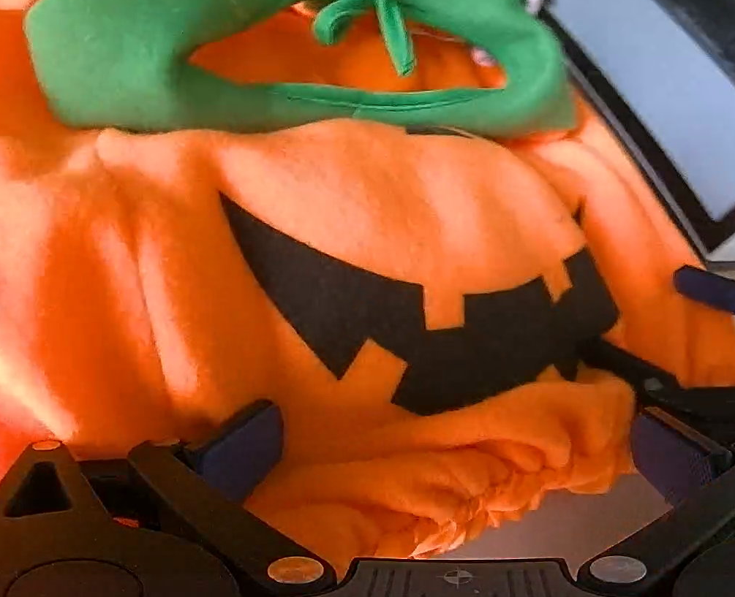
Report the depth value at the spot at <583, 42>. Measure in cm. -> Roughly 42.7 cm.
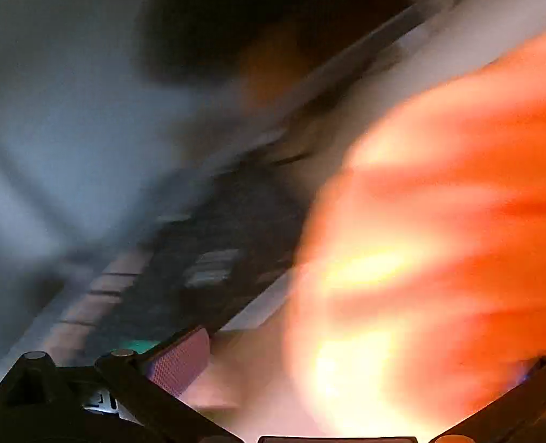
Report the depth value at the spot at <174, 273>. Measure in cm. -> Roughly 32.2 cm.
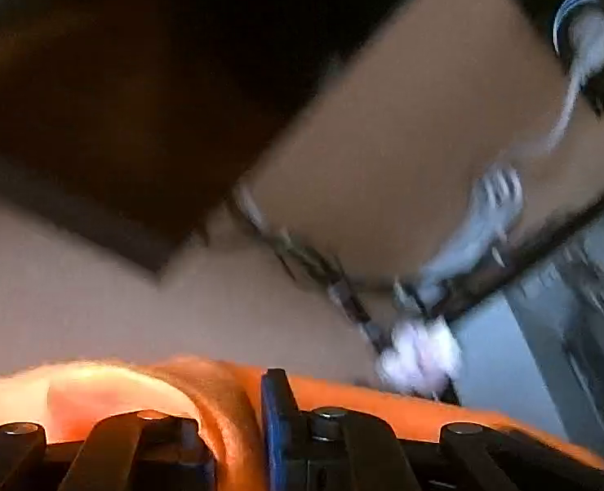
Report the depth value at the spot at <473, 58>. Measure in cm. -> Roughly 46.9 cm.
